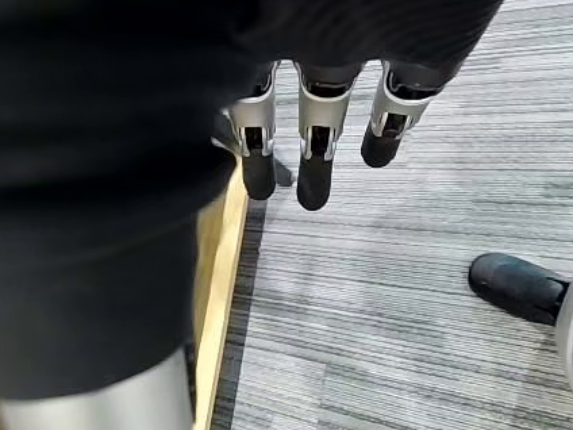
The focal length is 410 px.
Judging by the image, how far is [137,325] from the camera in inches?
2.15

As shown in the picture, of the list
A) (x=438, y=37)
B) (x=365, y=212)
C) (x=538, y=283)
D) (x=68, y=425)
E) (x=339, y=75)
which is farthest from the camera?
(x=365, y=212)

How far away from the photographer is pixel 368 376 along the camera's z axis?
573 millimetres

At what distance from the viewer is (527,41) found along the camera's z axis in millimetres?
573

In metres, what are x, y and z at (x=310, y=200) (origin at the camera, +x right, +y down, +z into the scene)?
(0.011, -0.007, 0.186)

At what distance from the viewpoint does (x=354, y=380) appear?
1.901 ft

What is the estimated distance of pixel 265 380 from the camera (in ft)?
2.087

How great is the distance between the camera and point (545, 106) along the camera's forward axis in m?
0.547

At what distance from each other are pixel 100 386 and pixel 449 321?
0.561 metres

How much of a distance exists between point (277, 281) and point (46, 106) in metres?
0.632

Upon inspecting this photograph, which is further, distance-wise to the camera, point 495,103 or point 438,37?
point 495,103

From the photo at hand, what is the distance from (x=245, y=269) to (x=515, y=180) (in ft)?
1.398

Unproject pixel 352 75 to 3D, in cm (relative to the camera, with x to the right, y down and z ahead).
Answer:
(1.8, -3.8, 11.0)

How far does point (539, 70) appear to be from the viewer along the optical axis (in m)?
0.559

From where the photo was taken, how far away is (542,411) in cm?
48.3

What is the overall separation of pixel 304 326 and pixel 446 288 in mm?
215

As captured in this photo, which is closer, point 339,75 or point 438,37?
point 438,37

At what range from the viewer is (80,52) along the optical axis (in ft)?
0.132

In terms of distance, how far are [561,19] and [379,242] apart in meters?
0.395

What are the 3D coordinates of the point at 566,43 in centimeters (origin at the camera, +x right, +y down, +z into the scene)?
(38.0, -23.2, 55.2)

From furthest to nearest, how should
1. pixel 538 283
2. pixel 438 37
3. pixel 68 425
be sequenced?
pixel 538 283 → pixel 438 37 → pixel 68 425
